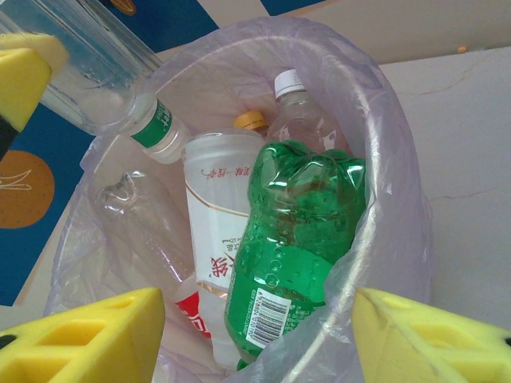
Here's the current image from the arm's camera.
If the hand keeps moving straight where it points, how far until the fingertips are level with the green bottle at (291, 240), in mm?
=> 49 millimeters
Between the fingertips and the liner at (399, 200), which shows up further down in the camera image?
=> the fingertips
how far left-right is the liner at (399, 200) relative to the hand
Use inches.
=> 2 inches right
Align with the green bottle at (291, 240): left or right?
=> right
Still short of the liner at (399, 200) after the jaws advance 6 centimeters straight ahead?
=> no
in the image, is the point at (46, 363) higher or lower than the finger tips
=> lower
